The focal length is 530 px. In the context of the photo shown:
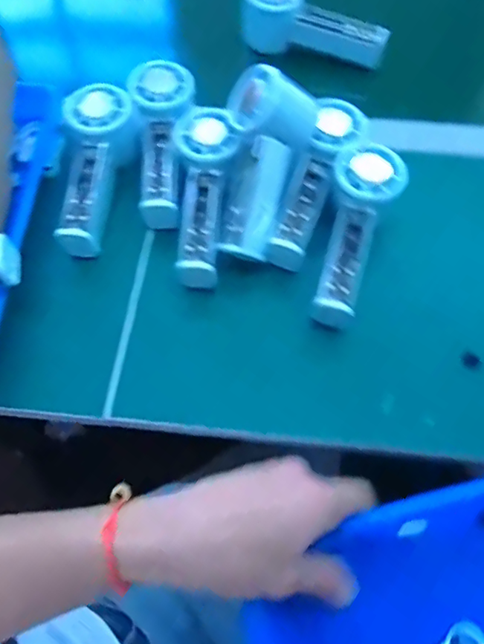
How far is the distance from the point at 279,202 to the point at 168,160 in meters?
0.105

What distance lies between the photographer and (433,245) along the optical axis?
0.473 m

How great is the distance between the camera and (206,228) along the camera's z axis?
1.433ft

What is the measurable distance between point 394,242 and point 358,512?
26.7 centimetres

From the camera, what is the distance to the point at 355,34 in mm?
552

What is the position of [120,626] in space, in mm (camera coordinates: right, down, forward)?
(-90, 227, 404)

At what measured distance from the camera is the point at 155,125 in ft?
1.554

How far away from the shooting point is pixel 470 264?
473mm

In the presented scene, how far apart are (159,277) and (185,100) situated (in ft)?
0.529

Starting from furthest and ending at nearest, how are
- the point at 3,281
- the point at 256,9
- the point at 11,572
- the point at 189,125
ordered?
the point at 256,9, the point at 189,125, the point at 3,281, the point at 11,572

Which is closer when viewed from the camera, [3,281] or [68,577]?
[68,577]

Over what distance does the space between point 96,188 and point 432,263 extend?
30.7 centimetres

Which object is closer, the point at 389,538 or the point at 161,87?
the point at 389,538

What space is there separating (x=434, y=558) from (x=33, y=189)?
0.422m

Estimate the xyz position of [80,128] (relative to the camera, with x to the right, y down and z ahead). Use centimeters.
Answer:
(-14.2, -17.0, 46.0)

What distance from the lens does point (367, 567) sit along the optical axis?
29.2 cm

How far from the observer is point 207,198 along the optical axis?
1.450 ft

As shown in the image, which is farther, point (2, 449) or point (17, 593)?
point (2, 449)

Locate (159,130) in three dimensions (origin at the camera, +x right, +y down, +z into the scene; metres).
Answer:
(-0.075, -0.175, 0.475)

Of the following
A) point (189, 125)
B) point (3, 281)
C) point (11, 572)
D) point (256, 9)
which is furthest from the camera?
point (256, 9)

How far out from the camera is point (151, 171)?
469mm

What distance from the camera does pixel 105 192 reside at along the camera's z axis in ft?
1.569

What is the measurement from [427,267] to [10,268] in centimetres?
35.2
